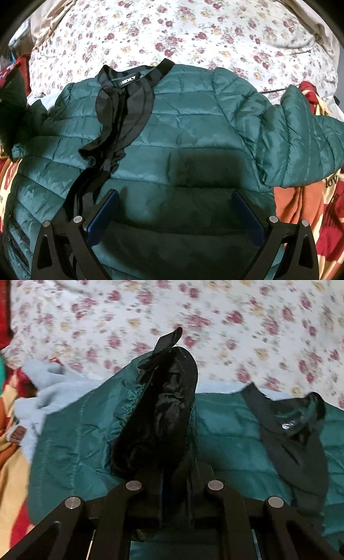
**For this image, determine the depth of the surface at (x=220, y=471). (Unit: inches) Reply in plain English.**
It's about 9.9 in away.

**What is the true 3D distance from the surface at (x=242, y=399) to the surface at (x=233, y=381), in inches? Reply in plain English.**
approx 2.3 in

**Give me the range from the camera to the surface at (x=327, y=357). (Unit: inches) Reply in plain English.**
It's about 12.5 in away.

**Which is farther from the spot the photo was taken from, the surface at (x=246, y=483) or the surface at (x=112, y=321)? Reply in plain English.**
My answer is the surface at (x=112, y=321).

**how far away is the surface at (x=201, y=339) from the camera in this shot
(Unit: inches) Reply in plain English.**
Roughly 13.4 in.

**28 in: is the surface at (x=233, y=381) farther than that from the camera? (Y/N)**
N.

